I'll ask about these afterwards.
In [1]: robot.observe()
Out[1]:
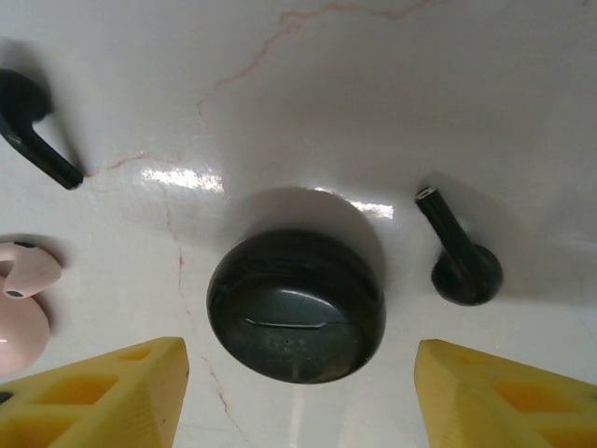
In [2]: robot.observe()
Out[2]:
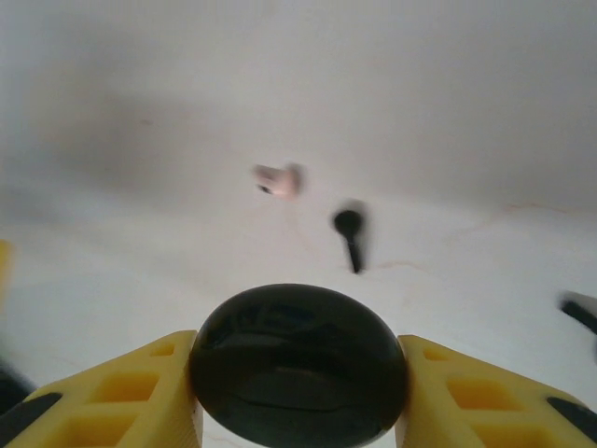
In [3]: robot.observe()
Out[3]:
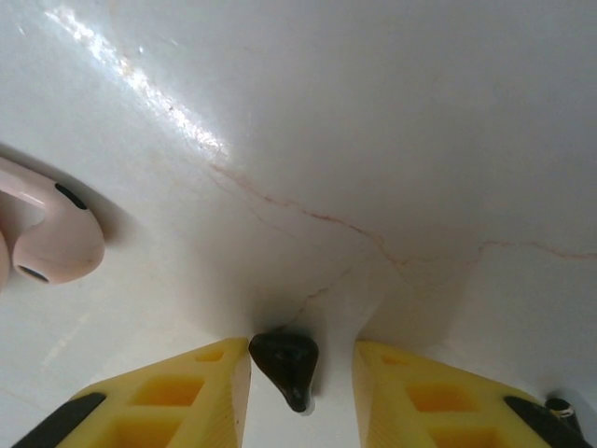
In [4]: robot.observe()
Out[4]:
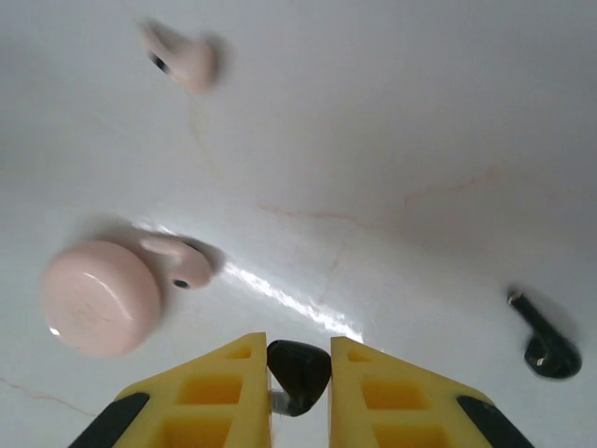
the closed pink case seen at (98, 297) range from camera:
5.5 in
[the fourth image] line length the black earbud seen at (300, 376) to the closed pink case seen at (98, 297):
3.7 in
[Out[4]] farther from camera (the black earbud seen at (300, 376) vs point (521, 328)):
Point (521, 328)
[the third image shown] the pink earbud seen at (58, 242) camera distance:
2.9 in
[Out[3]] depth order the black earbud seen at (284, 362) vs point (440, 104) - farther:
The black earbud seen at (284, 362)
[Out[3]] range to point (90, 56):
2.5 in
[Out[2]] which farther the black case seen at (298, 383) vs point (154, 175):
Point (154, 175)
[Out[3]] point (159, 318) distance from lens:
3.8 in
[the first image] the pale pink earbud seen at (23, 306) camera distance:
5.2 in
